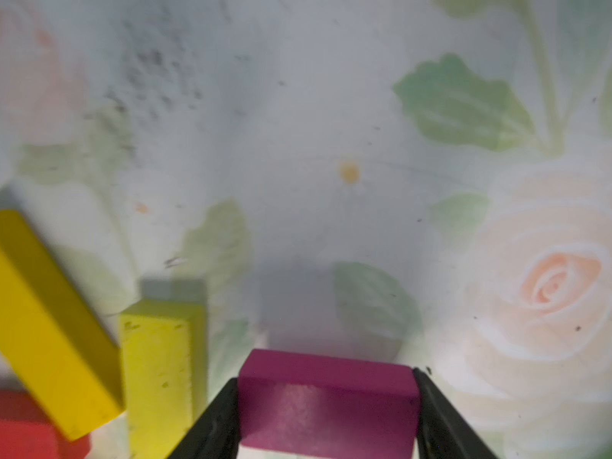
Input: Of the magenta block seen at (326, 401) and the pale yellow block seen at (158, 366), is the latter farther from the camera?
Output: Yes.
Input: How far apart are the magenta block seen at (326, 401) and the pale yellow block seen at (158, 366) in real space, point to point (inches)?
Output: 2.8 in.
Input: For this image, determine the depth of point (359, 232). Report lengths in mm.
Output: 104 mm.
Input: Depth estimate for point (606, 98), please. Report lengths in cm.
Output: 8.9 cm.
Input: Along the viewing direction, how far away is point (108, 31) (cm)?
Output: 10.0 cm.
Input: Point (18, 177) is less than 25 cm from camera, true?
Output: Yes.
